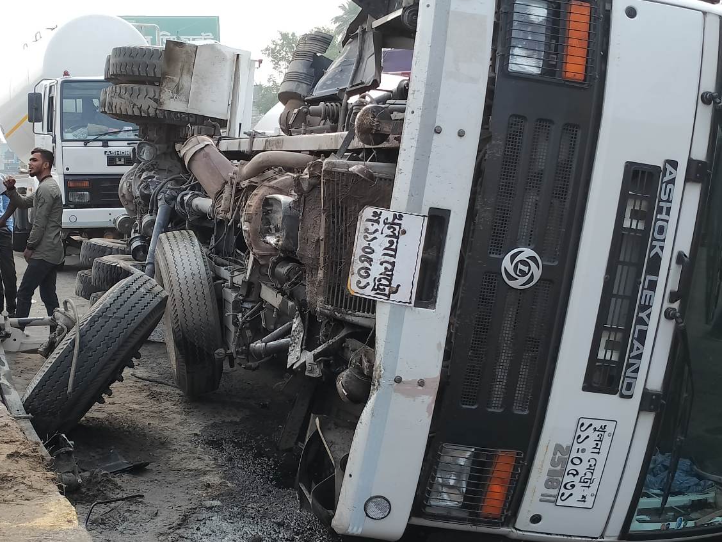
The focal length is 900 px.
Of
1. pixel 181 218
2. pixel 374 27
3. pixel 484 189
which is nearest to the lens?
pixel 484 189

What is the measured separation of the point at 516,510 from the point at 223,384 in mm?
3360

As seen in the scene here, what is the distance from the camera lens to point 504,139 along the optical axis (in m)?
2.90

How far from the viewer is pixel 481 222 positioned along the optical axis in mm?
2912

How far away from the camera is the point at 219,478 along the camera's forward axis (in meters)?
4.30

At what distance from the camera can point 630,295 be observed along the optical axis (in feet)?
9.91

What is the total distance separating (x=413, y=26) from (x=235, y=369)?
391 cm

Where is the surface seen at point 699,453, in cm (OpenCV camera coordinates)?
(120, 66, 336)

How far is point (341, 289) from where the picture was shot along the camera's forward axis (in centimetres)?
319

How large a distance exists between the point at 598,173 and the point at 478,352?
2.21ft

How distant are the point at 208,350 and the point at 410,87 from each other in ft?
9.05

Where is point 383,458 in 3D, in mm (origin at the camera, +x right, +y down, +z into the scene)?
(71, 604, 2896)

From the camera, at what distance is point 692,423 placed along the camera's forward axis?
3.28m

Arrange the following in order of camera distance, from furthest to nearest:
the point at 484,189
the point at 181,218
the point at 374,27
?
the point at 181,218 > the point at 374,27 > the point at 484,189

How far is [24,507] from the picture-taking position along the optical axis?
110 inches

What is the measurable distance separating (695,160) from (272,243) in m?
1.61

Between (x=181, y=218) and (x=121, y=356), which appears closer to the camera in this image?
(x=121, y=356)

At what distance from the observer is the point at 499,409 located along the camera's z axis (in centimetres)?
300

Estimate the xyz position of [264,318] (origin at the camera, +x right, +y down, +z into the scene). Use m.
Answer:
(-0.50, 0.25, 4.63)

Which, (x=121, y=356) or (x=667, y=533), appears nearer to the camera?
(x=667, y=533)

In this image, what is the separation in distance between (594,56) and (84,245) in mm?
6593

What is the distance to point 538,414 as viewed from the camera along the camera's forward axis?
3017 mm

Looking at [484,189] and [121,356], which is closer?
[484,189]
